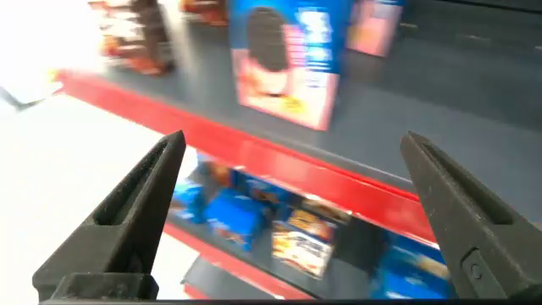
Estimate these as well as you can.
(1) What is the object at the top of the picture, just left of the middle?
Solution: A blue and pink box
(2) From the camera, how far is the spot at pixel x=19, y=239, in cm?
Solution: 117.2 cm
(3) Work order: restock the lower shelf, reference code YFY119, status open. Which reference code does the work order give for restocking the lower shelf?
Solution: The work order gives the reference code YFY119.
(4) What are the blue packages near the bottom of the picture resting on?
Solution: They are resting on the lower dark shelf.
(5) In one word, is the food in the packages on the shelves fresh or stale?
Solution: Unknown
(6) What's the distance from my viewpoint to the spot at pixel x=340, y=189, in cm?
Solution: 25.9 cm
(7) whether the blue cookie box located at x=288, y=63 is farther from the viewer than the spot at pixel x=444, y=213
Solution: yes
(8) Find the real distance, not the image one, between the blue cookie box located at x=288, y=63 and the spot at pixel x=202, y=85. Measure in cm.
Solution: 13.3 cm
